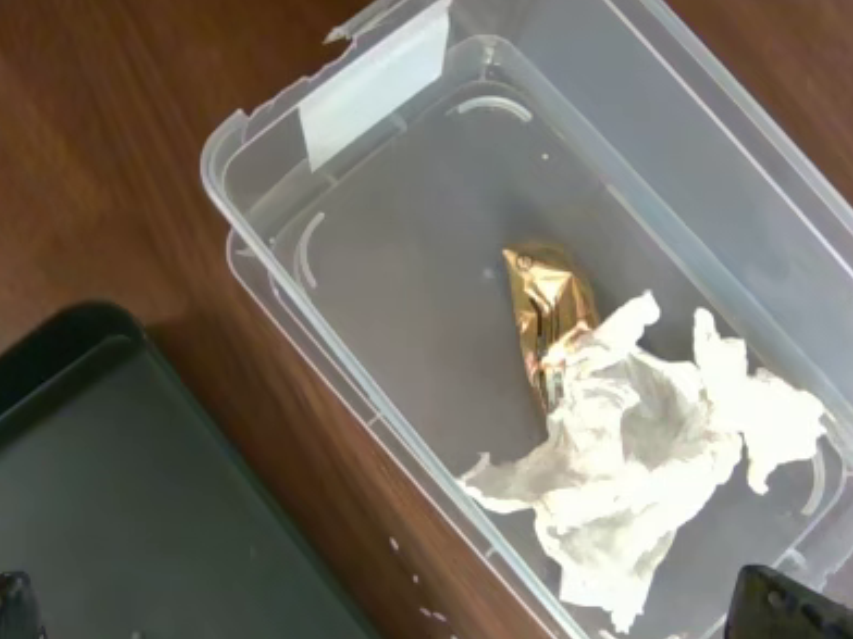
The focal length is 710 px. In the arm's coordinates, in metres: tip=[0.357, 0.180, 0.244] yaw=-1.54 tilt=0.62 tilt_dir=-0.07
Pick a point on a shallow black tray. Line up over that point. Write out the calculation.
Shallow black tray: at (64, 477)
Where the gripper would land: (353, 508)
Gap right in the image ≈ -0.139 m
Gap up in the image ≈ 0.013 m
Image right, in the arm's axes = (cos(yaw), sin(yaw)) = (cos(-1.54), sin(-1.54)) = (0.031, -1.000)
Image up, in the arm's axes = (-sin(yaw), cos(yaw)) = (1.000, 0.031)
Move = gap right × image right + gap up × image up = -0.139 × (0.031, -1.000) + 0.013 × (1.000, 0.031) = (0.009, 0.139) m
Goal = tip + move = (0.357, 0.180) + (0.009, 0.139) = (0.366, 0.319) m
Distance to move = √(0.009² + 0.139²) = 0.139 m
Already lined up (within 0.02 m)? 0.139 ≥ 0.02, so no
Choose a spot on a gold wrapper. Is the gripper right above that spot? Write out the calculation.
Gold wrapper: at (551, 292)
Where the gripper would land: (353, 508)
Gap right in the image ≈ 0.090 m
Gap up in the image ≈ 0.101 m
Image right, in the arm's axes = (cos(yaw), sin(yaw)) = (cos(-1.54), sin(-1.54)) = (0.031, -1.000)
Image up, in the arm's axes = (-sin(yaw), cos(yaw)) = (1.000, 0.031)
Move = gap right × image right + gap up × image up = 0.090 × (0.031, -1.000) + 0.101 × (1.000, 0.031) = (0.104, -0.087) m
Goal = tip + move = (0.357, 0.180) + (0.104, -0.087) = (0.461, 0.093) m
Distance to move = √(0.104² + (-0.087)²) = 0.136 m
Lined up (within 0.02 m)? 0.136 ≥ 0.02, so no
